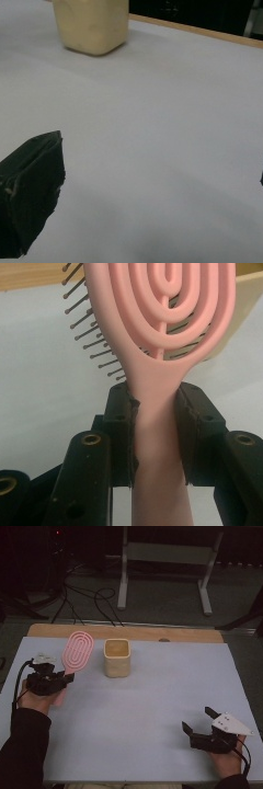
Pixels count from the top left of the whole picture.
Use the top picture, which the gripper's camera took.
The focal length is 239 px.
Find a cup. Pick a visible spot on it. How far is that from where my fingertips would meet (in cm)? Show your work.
Where the fingertips would meet: at (157, 149), depth ≈ 11.2 cm
Cup: at (91, 24), depth ≈ 29.8 cm
Ahead = object depth − fingertip depth = 29.8 − 11.2 = 18.6 cm
Right of the fingertips ≈ -6.8 cm
Down from the fingertips ≈ -14.3 cm
Distance = √(ahead² + right² + down²) = √(18.6² + (-6.8)² + (-14.3)²) = 24.4 cm
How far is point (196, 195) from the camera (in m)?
0.169
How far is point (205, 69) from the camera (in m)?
0.311
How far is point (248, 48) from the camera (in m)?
0.364
